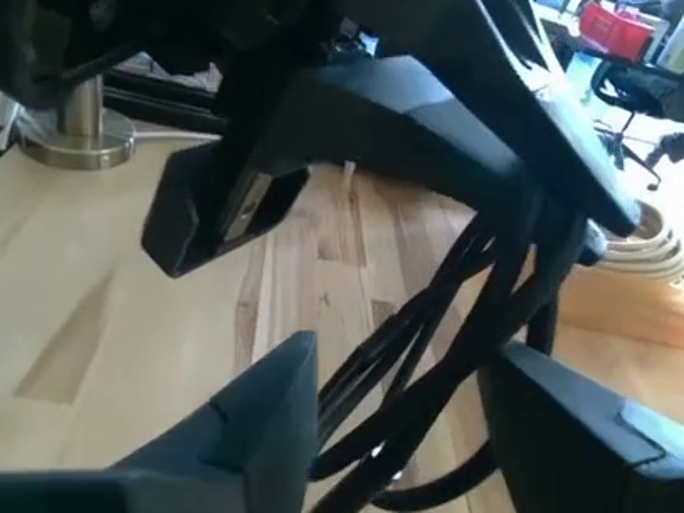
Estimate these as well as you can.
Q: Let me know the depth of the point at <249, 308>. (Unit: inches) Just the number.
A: 15.6
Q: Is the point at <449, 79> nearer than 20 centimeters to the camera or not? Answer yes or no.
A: yes
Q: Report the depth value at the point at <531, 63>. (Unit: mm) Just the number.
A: 116
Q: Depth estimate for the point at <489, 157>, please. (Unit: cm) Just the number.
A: 11.4
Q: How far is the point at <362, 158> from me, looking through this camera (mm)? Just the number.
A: 122
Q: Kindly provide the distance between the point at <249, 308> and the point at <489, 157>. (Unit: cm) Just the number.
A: 30.4
